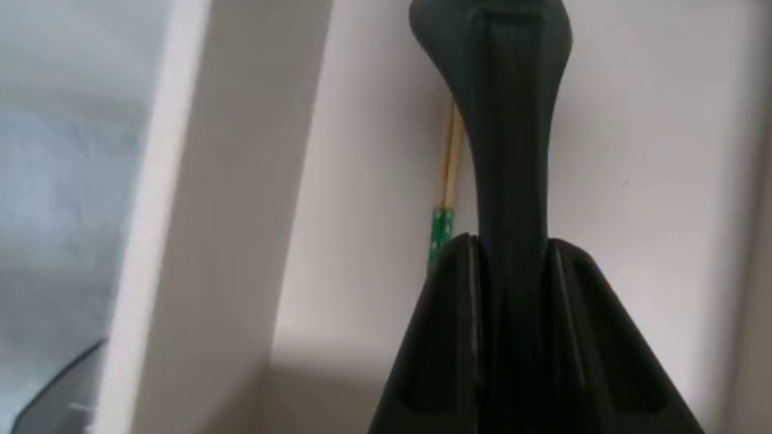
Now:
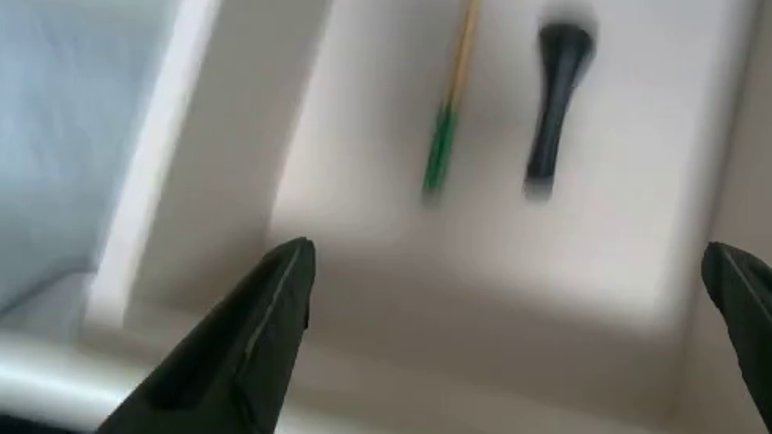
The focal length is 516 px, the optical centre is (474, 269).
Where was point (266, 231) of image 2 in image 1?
[269, 360]
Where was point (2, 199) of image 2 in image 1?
[42, 289]
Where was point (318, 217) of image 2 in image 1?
[320, 339]
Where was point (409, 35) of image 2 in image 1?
[395, 137]
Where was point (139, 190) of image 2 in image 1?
[114, 403]
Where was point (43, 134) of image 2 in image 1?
[72, 224]
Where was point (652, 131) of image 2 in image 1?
[667, 210]
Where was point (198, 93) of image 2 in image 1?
[166, 284]
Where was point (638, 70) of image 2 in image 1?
[645, 145]
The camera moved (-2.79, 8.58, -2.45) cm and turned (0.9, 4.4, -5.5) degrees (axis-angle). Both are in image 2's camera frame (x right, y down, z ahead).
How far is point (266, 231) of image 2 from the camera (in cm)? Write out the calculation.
Same point in image 1: (269, 360)
Lens distortion: small
Corrected for the turn = (269, 360) rotated by (-0.9, -4.4, 5.5) degrees = (212, 349)
Shift in y = 349 - 231 = 118 px
Pixels from centre = 349 - 269 = 80 px
Depth = (focal length × move down - pixels from centre × move ahead) / shift = (516 × 8.58 - 80 × (-2.45)) / 118 = (4427.28 - (-196)) / 118 = 4623.28 / 118 = 39.2 cm
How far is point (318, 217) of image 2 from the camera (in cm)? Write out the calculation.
Same point in image 1: (320, 339)
Lens distortion: small
Corrected for the turn = (320, 339) rotated by (-0.9, -4.4, 5.5) degrees = (269, 332)
Shift in y = 332 - 217 = 115 px
Pixels from centre = 332 - 269 = 63 px
Depth = (focal length × move down - pixels from centre × move ahead) / shift = (516 × 8.58 - 63 × (-2.45)) / 115 = (4427.28 - (-154.35)) / 115 = 4581.63 / 115 = 39.8 cm
